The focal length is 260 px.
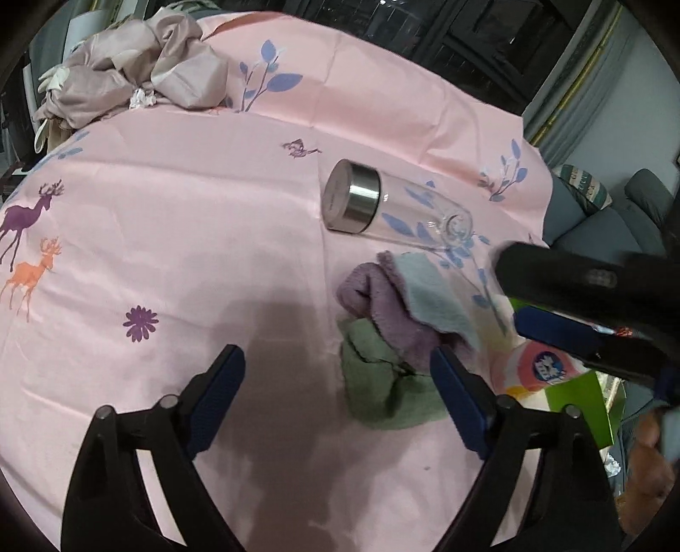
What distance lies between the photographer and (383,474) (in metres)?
0.12

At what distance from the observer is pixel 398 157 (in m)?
0.45

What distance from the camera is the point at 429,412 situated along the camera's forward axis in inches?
5.71

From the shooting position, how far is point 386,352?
14.3 cm

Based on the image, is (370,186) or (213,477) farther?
(370,186)

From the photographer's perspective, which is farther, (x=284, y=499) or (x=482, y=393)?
(x=284, y=499)

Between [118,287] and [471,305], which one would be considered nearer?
[118,287]

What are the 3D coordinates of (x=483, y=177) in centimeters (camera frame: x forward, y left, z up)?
(49.3, -32.3, 22.9)

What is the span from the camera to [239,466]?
10.0 centimetres

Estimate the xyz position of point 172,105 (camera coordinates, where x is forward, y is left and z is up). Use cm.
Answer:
(26.5, 25.0, 26.0)

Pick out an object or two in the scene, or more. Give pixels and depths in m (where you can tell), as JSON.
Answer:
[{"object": "pale blue cloth", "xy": [434, 293], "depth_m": 0.143}, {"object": "green cloth", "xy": [383, 382], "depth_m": 0.140}, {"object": "pink sheet", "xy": [179, 238], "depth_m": 0.163}, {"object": "purple cloth", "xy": [383, 306], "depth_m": 0.145}, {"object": "clear glass bottle", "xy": [395, 204]}]

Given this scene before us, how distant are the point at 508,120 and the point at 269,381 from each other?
69.6 cm

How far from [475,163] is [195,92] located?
55.0 cm

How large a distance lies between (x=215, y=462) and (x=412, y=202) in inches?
9.51

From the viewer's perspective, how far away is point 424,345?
0.449 ft

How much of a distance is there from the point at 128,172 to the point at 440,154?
0.53 meters

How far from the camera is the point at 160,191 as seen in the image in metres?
0.18

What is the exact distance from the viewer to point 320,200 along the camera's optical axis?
25.1cm
